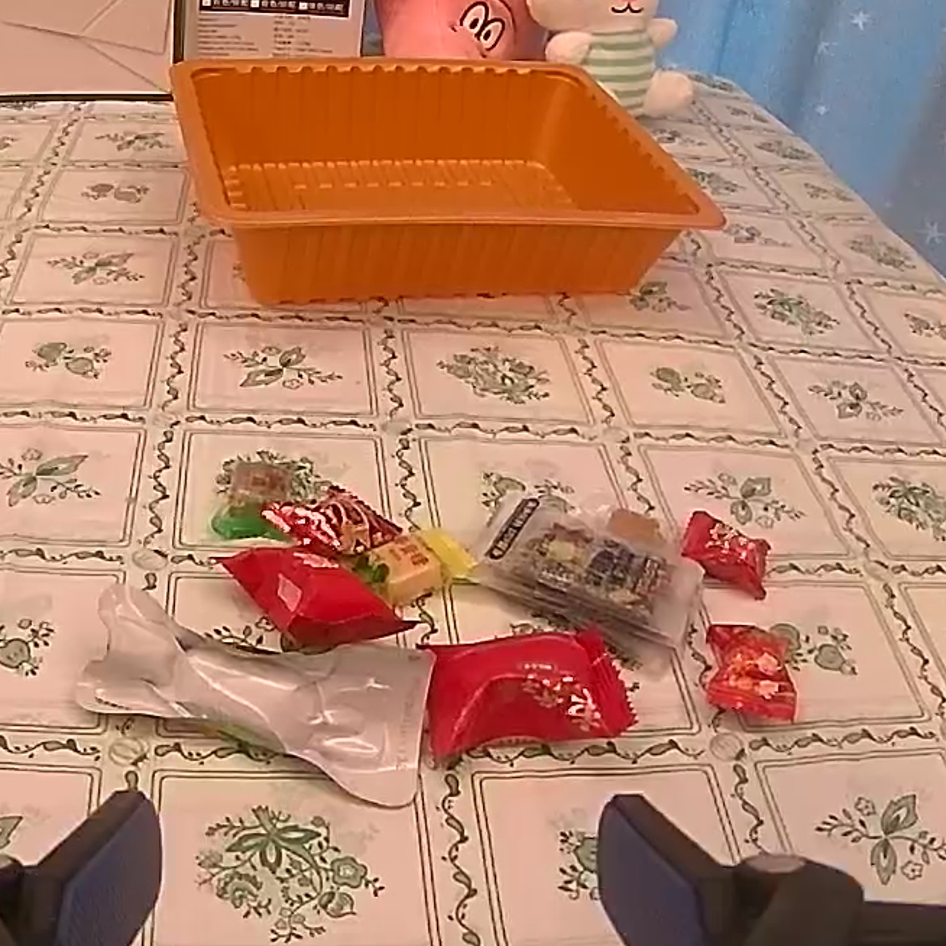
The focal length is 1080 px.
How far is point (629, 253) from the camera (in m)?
0.55
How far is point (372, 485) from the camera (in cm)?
44.8
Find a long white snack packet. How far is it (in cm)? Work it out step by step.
Location: (347, 710)
Edge pixels: (100, 659), (422, 733)
Size in the image = √((422 − 100)² + (733 − 659)²) = 330 px
Physical size ≈ 10.9 cm
Distance = focal length × physical size / size in the image = 1080 × 10.9 / 330 = 35.7 cm
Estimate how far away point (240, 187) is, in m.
0.62
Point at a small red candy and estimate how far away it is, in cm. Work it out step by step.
Location: (725, 554)
Edge pixels: (684, 532), (765, 572)
Size in the image = √((765 − 684)² + (572 − 532)²) = 90 px
Physical size ≈ 3.7 cm
Distance = focal length × physical size / size in the image = 1080 × 3.7 / 90 = 44.4 cm
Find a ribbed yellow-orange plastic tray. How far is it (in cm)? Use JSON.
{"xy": [355, 181], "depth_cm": 64.4}
